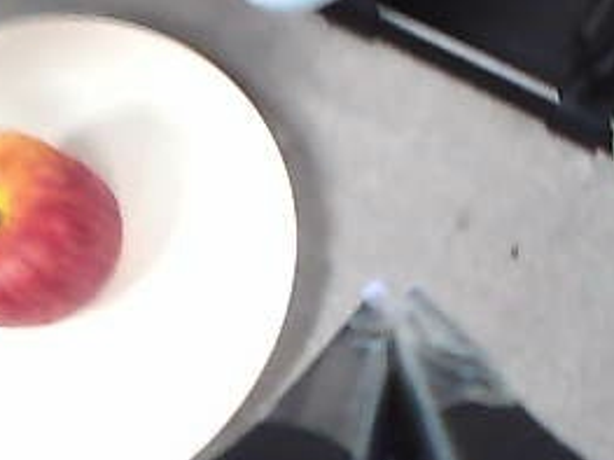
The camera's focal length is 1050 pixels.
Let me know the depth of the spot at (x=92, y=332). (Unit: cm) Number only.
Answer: 43.4
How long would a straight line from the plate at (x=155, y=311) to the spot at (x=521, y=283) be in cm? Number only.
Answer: 14.8
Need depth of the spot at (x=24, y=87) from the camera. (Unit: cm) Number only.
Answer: 46.5
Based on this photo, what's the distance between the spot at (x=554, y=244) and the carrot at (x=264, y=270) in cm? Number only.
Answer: no carrot in this image
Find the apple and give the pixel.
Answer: (x=19, y=230)
